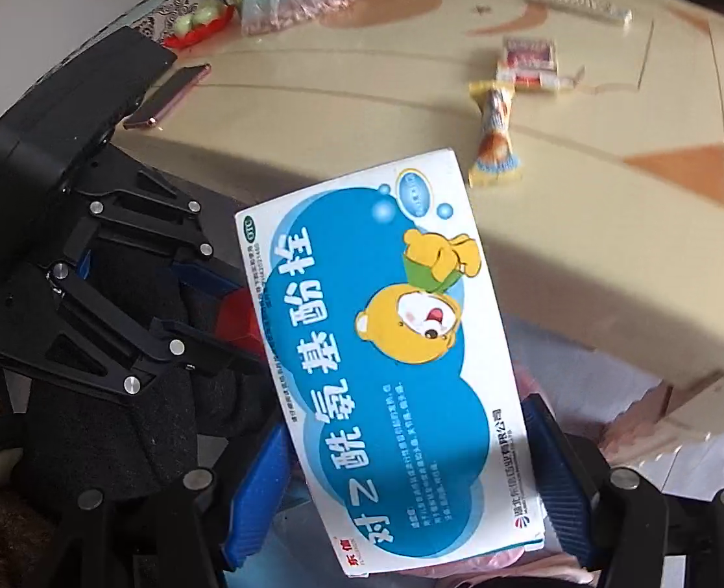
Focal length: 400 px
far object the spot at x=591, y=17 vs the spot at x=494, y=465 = spot at x=591, y=17
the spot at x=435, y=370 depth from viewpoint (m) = 0.094
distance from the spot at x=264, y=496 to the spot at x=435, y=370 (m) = 0.052
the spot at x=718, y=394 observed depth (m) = 0.213
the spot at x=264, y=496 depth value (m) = 0.085
